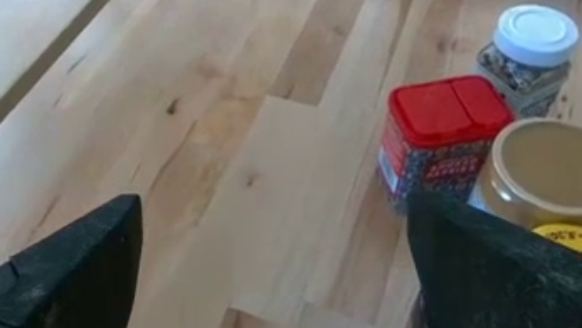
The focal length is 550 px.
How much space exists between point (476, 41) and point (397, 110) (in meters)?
0.197

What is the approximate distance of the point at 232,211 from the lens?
15.52 inches

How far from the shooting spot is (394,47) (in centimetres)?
49.7

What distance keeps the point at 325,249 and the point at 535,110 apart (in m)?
0.164

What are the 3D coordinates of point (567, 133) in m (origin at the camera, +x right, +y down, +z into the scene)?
(0.137, -0.016, 0.292)

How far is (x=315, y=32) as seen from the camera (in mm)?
510

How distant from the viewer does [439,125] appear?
1.100ft

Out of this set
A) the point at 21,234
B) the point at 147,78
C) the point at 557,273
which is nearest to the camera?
the point at 557,273

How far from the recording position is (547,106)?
38.3 centimetres

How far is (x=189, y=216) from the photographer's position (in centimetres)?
39.2

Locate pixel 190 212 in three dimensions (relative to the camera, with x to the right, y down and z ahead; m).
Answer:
(-0.073, 0.035, 0.393)

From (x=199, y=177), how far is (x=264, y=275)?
9.4 centimetres

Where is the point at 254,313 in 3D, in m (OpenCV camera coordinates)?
(-0.024, 0.093, 0.350)

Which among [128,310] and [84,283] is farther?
[128,310]

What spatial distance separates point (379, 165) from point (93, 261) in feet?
1.118

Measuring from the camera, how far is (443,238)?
0.096 meters

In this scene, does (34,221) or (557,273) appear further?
(34,221)

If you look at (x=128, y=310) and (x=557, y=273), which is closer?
(x=557, y=273)

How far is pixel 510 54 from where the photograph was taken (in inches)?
13.71

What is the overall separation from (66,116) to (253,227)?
0.197 metres

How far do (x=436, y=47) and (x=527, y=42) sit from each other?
159mm

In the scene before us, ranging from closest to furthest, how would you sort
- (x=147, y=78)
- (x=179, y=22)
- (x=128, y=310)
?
(x=128, y=310)
(x=147, y=78)
(x=179, y=22)

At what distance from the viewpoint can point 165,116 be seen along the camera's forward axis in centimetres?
44.9
